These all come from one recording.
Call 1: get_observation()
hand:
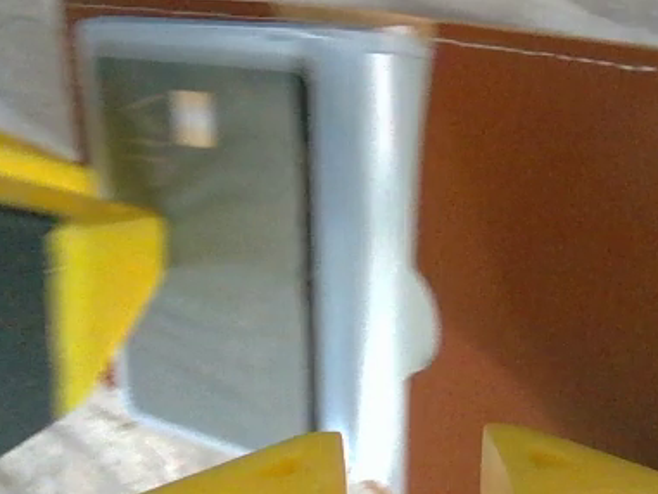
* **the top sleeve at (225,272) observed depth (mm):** 143
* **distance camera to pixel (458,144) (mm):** 113
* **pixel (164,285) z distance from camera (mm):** 154
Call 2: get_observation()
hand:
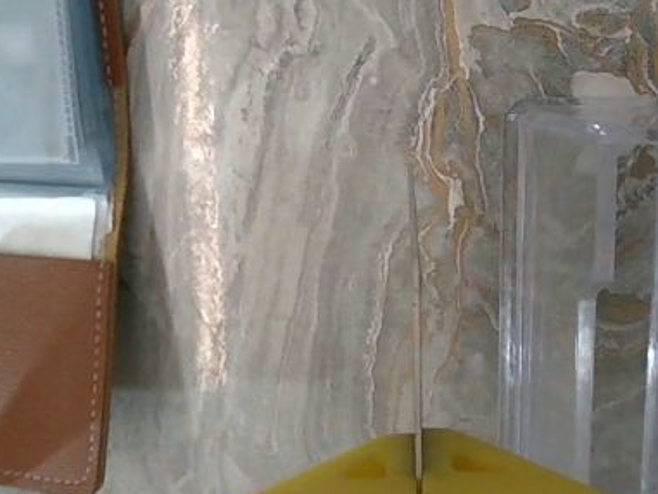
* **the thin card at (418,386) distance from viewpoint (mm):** 163
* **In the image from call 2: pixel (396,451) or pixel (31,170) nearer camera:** pixel (396,451)
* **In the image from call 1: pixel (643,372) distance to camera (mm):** 100
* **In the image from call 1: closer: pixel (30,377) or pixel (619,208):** pixel (619,208)
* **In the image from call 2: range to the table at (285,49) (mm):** 154
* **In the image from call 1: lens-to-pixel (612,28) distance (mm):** 104
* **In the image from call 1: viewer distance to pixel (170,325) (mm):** 157
